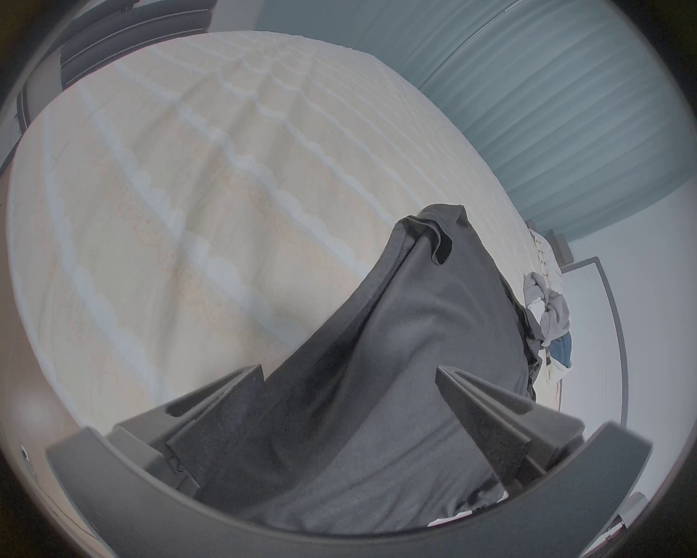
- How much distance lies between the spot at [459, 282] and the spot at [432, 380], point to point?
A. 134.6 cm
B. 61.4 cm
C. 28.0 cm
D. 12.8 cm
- D
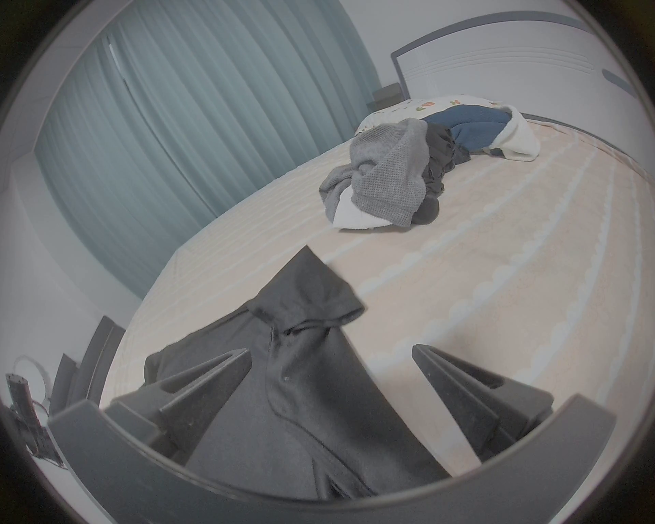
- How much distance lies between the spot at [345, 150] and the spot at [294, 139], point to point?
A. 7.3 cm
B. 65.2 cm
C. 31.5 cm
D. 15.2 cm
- B
